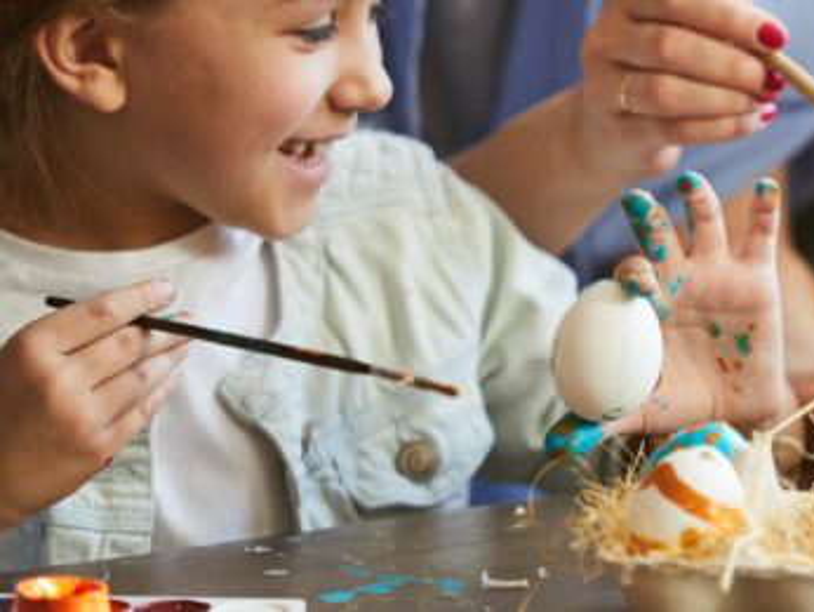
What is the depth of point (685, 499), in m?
1.193
